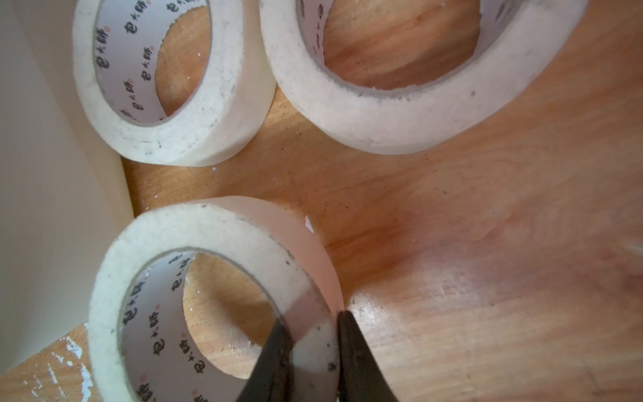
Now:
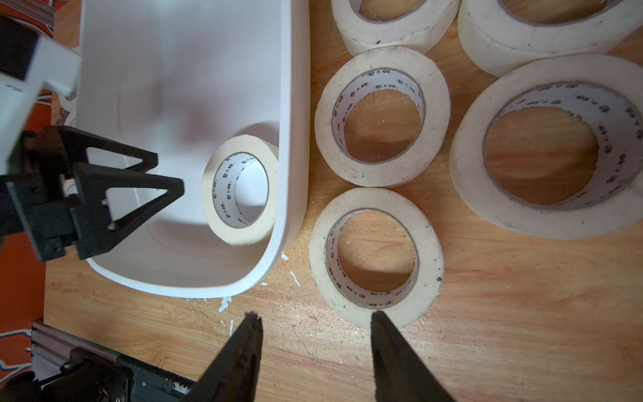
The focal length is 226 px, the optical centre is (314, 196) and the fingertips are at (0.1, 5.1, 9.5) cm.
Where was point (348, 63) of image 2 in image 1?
out of view
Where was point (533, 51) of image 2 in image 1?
out of view
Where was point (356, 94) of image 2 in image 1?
[143, 28]
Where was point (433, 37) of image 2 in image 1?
out of view
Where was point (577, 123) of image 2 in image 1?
out of view
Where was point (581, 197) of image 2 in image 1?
[469, 60]
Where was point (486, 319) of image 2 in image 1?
[401, 298]
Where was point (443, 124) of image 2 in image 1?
[237, 10]
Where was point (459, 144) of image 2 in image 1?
[266, 32]
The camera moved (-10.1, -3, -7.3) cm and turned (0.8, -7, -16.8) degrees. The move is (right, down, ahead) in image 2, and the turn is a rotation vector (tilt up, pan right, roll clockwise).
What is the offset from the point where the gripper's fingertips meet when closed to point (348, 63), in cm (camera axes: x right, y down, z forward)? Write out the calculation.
Match in image 1: out of view, so can't triangulate
Estimated depth ~ 21.2 cm
Right of the camera ~ 3.2 cm
Down from the camera ~ -11.6 cm
From the fingertips = (right, down, depth) - fingertips = (3.2, -11.6, 21.2) - (0.1, 5.1, 9.5) = (3.1, -16.7, 11.7) cm
If I closed now, would that point be between the fingertips? no
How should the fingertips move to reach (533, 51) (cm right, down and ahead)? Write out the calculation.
Match in image 1: out of view, so can't triangulate
Estimated depth ~ 15.8 cm
Right of the camera ~ 15.4 cm
Down from the camera ~ -9.5 cm
From the fingertips = (right, down, depth) - fingertips = (15.4, -9.5, 15.8) - (0.1, 5.1, 9.5) = (15.3, -14.6, 6.3) cm
If I closed now, would that point be between the fingertips? no
